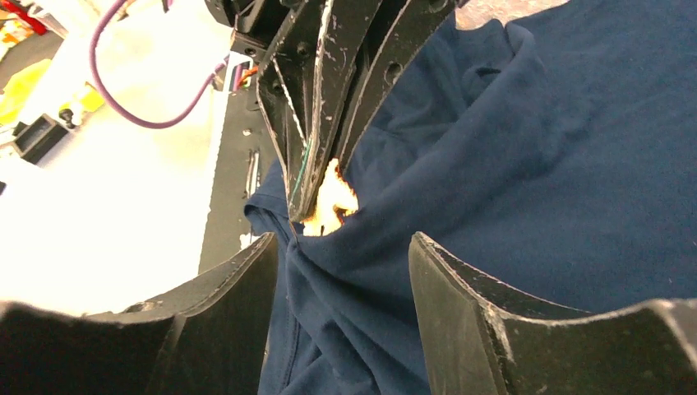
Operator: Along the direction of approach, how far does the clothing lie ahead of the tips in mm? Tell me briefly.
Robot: 100 mm or so.
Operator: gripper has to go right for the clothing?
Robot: yes
